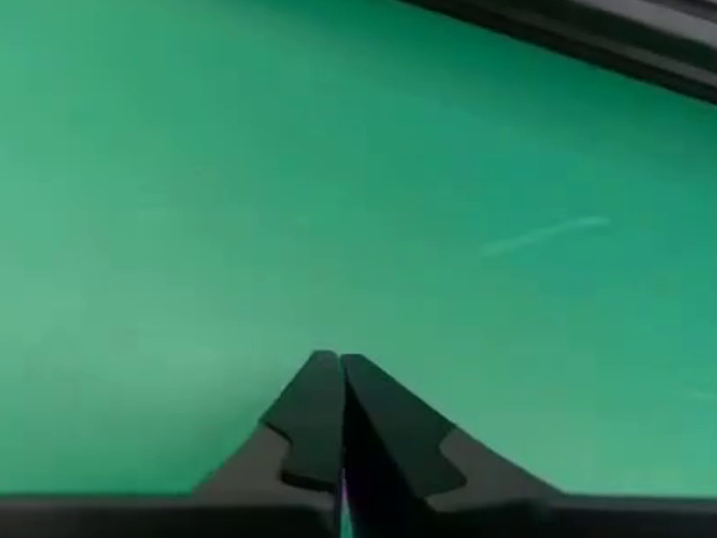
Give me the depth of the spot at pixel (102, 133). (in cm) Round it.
I'd estimate 14 cm.
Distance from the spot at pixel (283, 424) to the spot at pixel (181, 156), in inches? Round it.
Somewhere around 3 in.
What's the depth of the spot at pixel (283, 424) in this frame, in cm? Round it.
Looks like 7 cm.
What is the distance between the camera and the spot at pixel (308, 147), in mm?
Maybe 143 mm.
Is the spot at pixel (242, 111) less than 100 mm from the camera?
no
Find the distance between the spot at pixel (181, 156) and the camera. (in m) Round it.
The depth is 0.14 m.
